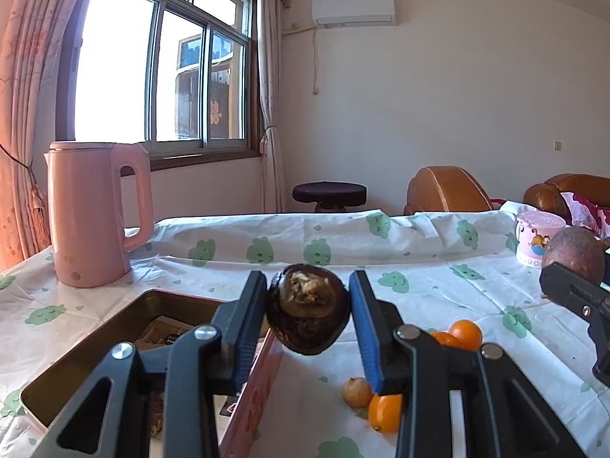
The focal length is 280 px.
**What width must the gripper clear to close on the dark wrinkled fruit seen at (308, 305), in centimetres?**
about 3.5cm

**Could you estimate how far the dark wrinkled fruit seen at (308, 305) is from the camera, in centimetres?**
about 10.6cm

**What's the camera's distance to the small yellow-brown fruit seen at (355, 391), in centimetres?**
about 17.4cm

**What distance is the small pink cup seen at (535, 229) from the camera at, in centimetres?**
about 36.8cm

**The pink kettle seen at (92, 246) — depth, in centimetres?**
about 32.8cm

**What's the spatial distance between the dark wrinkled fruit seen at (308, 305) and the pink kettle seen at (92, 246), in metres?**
about 0.388m

